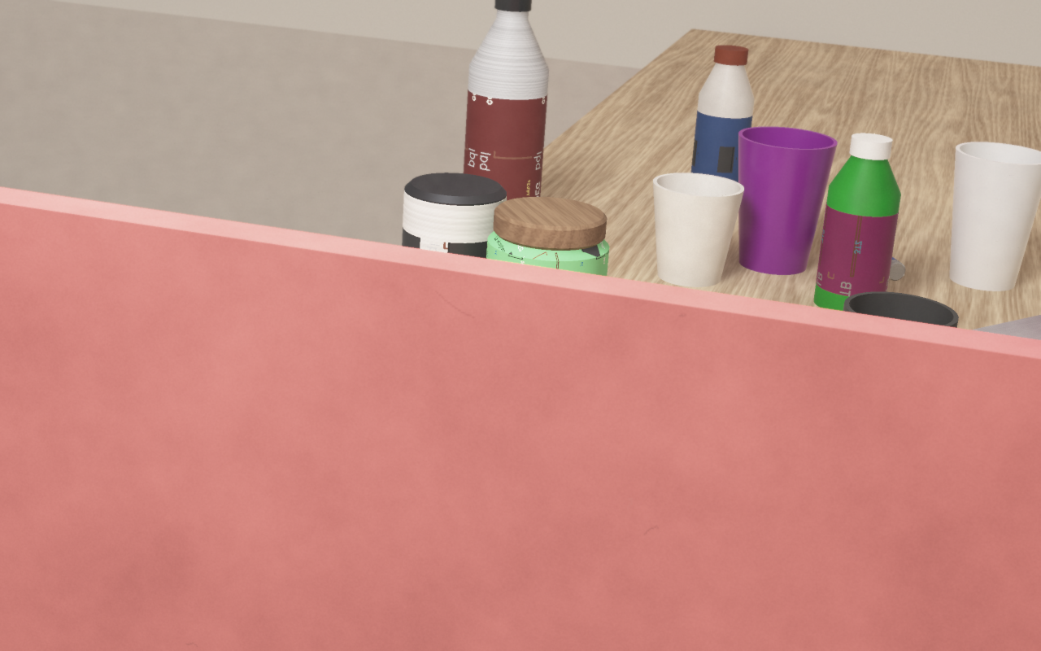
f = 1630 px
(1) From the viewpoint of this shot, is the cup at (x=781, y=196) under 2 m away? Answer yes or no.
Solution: yes
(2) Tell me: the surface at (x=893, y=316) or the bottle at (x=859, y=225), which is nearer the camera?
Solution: the surface at (x=893, y=316)
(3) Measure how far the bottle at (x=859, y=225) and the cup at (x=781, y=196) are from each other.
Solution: 0.10 m
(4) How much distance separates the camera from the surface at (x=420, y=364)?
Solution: 0.61 m
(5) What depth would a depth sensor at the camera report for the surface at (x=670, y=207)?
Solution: 1.25 m
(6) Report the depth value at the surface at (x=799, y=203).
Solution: 1.29 m
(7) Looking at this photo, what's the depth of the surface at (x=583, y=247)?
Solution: 0.97 m
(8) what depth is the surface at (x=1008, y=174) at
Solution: 1.27 m
